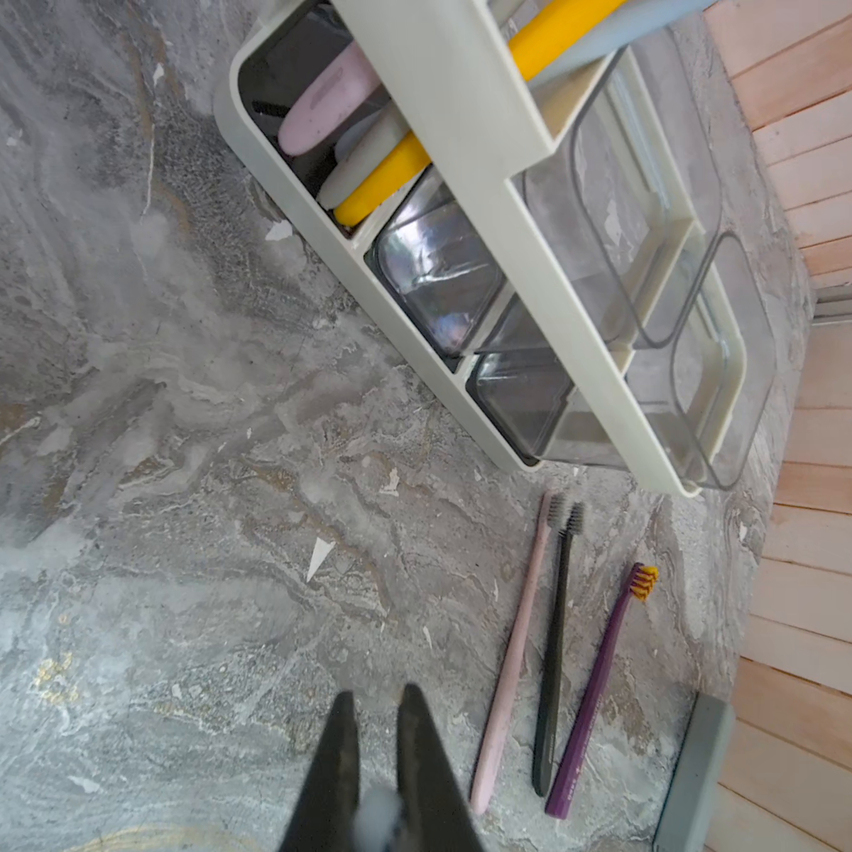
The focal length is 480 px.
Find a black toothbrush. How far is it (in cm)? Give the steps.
Position in the image: (548, 708)
Edge pixels: (538, 795), (573, 508)
Span in the image = sqrt((573 - 538)^2 + (795 - 508)^2) = 289 px
True span ≈ 17.6 cm
Distance from the camera = focal length * true span / span in the image = 480 * 17.6 / 289 = 29.2 cm
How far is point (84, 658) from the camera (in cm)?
16.5
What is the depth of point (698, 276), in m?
0.166
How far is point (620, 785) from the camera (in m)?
0.380
